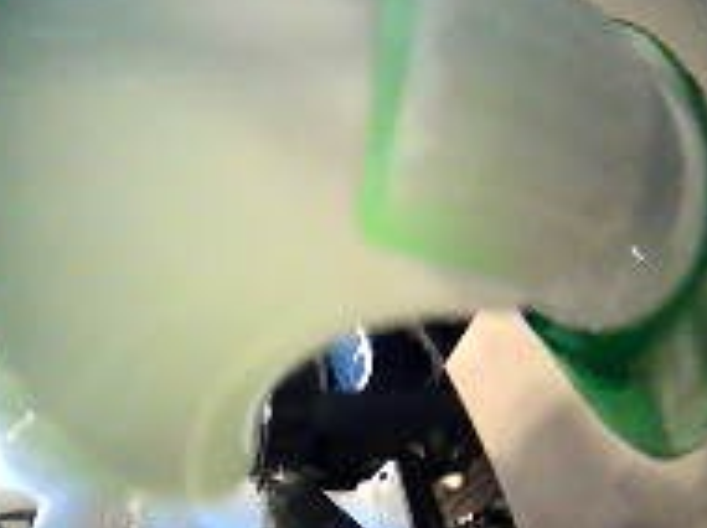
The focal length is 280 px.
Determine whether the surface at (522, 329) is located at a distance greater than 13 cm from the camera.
yep
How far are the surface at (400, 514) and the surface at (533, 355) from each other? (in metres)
0.239 m
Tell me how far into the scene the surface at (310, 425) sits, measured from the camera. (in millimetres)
494 mm
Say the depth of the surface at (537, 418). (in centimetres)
20.9 cm
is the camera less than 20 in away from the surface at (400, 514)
yep
